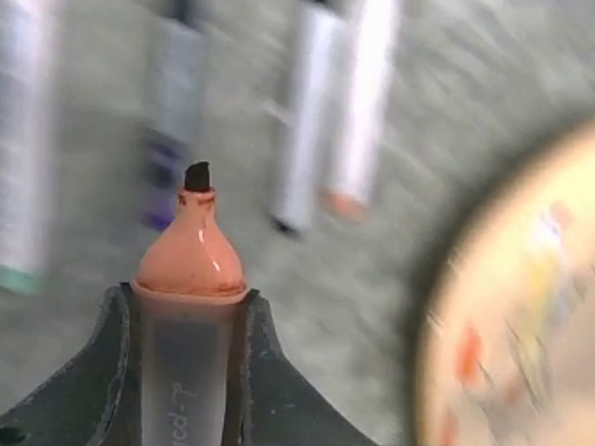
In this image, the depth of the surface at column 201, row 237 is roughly 14 cm.
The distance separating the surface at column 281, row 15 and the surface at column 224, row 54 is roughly 2 cm.
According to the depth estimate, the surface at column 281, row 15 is 21 cm from the camera.
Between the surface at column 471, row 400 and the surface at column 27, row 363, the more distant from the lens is the surface at column 471, row 400.
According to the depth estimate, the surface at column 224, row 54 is 20 cm from the camera.
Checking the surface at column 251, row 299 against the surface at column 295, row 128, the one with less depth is the surface at column 251, row 299.
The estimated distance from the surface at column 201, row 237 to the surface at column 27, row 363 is 9 cm.
